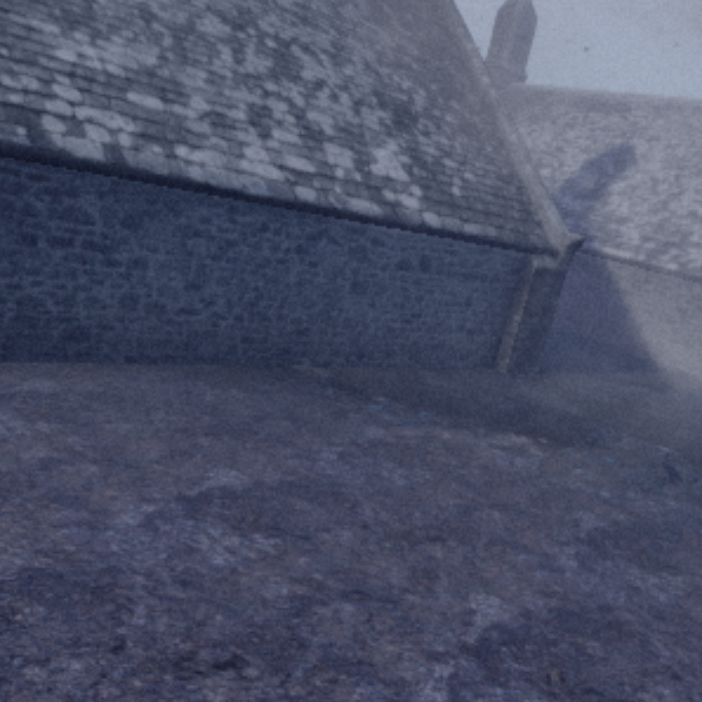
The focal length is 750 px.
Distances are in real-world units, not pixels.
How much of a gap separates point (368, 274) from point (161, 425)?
20.0 feet

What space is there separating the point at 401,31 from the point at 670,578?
1401cm

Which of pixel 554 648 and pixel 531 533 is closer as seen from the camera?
pixel 554 648

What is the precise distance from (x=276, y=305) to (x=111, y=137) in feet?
12.3

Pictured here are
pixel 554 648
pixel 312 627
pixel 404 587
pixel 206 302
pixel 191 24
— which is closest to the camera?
pixel 312 627

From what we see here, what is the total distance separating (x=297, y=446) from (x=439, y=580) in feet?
11.1

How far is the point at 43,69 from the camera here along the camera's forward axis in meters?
11.0

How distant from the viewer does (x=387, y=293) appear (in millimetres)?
14950

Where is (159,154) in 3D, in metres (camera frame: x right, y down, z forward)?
(-2.75, -2.74, 11.44)

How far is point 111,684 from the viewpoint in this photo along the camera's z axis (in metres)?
4.76

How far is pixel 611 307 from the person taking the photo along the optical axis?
26.2 m

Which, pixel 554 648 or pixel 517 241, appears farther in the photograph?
pixel 517 241

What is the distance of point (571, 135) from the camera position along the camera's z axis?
32.6 metres

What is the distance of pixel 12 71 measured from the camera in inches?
417

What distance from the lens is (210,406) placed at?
1076cm

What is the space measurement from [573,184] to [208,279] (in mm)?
21300

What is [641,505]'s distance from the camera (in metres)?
10.5

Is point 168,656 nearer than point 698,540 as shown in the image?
Yes

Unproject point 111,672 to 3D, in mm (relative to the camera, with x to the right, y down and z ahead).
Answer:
(-1616, 2185, 4874)

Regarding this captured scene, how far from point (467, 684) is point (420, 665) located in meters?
0.39

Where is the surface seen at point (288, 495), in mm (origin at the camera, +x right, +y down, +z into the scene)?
(-693, 1652, 8296)

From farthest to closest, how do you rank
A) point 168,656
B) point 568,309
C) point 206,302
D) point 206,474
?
1. point 568,309
2. point 206,302
3. point 206,474
4. point 168,656

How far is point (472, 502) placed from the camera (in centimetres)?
924
